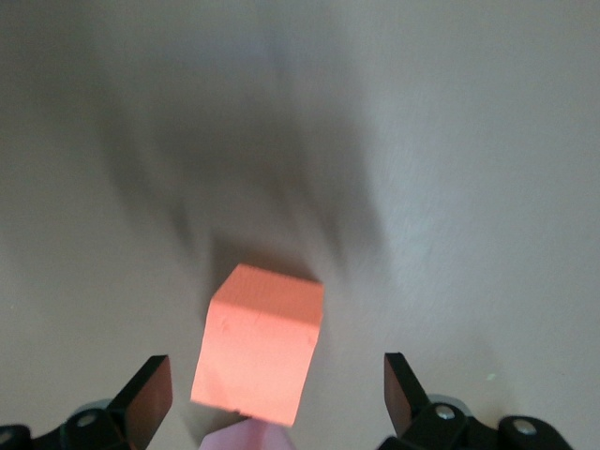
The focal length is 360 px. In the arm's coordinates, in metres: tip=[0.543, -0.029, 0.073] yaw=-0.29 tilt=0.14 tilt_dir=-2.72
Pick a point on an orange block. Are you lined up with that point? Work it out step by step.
Orange block: at (265, 314)
Spot straight below the gripper: (285, 335)
Gap right in the picture ≈ -0.010 m
Gap up in the picture ≈ 0.010 m
Picture right, in the arm's axes = (cos(yaw), sin(yaw)) = (cos(-0.29), sin(-0.29)) = (0.958, -0.286)
Picture up, in the arm's axes = (-sin(yaw), cos(yaw)) = (0.286, 0.958)
Move = gap right × picture right + gap up × picture up = -0.010 × (0.958, -0.286) + 0.010 × (0.286, 0.958) = (-0.007, 0.012) m
Target = tip + move = (0.543, -0.029) + (-0.007, 0.012) = (0.536, -0.017) m
Length of the move = √((-0.007)² + 0.012²) = 0.014 m
Lined up (within 0.02 m)? 0.014 < 0.02, so yes
